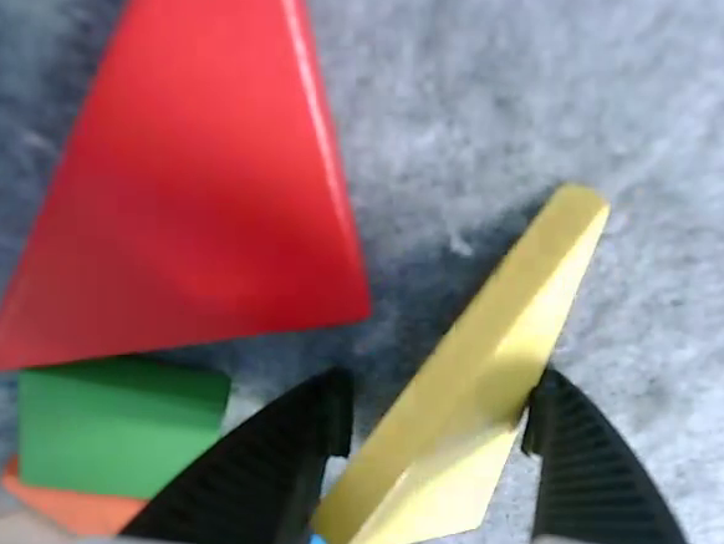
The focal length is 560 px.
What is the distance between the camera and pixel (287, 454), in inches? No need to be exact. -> 4 inches
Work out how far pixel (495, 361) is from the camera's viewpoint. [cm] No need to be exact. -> 9 centimetres
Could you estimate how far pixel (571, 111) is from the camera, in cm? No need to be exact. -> 8 centimetres
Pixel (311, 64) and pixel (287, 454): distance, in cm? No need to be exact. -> 6 centimetres
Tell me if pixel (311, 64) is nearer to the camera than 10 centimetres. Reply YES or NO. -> YES
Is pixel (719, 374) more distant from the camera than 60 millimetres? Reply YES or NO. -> YES
